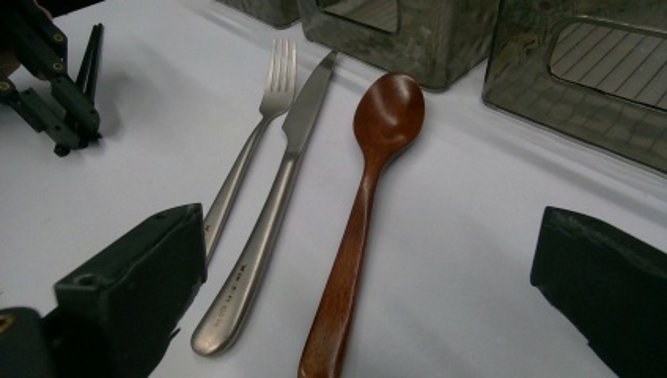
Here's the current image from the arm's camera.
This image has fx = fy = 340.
<question>depth check: the wooden spoon at pixel (370, 196) beyond the point at (58, 92)?
A) Yes B) No</question>
<answer>B</answer>
<question>At what distance from the camera does the point at (386, 237) appear?
A) 0.162m B) 0.340m</question>
<answer>A</answer>
<question>Under 0.2m from the camera, the point at (565, 224)?
A) Yes B) No</question>
<answer>A</answer>
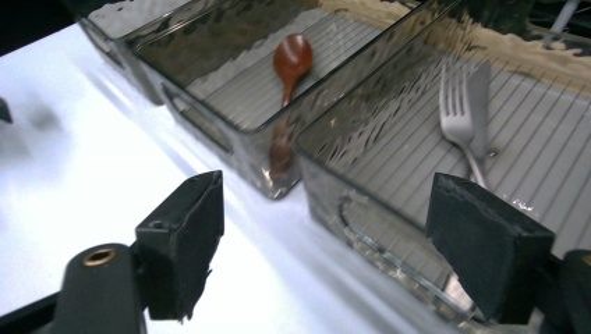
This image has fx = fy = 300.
<question>depth check: the metal fork at pixel (459, 114) beyond the point at (98, 89)?
A) Yes B) No</question>
<answer>B</answer>
<question>At what distance from the camera does the brown spoon at pixel (292, 59) appear?
A) 0.176m B) 0.305m</question>
<answer>B</answer>
<question>Under 0.1m from the camera, the point at (144, 77)?
A) No B) Yes</question>
<answer>A</answer>
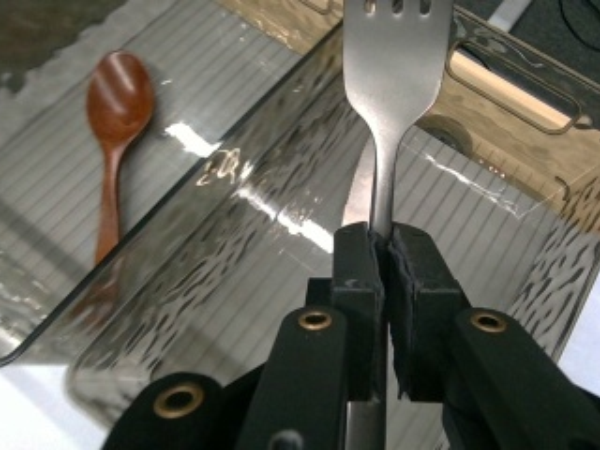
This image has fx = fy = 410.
<question>depth check: the fork at pixel (396, 85) beyond the point at (272, 149)?
A) No B) Yes</question>
<answer>A</answer>
<question>At what distance from the camera does the point at (85, 192) appear?
A) 1.389m B) 0.266m C) 0.461m D) 0.800m</question>
<answer>B</answer>
<question>Under 0.44m from the camera, the point at (531, 186)?
A) Yes B) No</question>
<answer>A</answer>
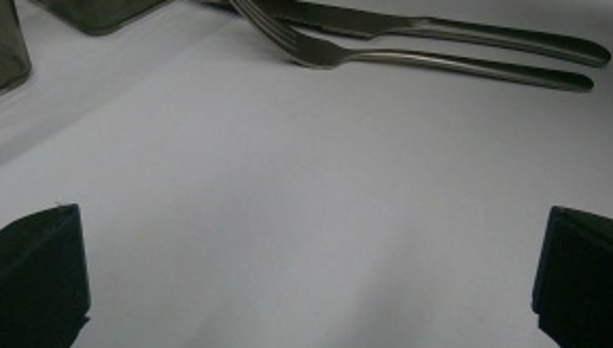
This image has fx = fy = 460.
<question>depth check: the point at (495, 32) beyond the point at (554, 9)?
A) No B) Yes</question>
<answer>A</answer>
<question>At what distance from the camera does the fork at pixel (412, 56) appear?
A) 0.237m B) 0.389m C) 0.639m D) 1.050m</question>
<answer>A</answer>
<question>Under 0.34m from the camera, the point at (510, 124)?
A) No B) Yes</question>
<answer>B</answer>
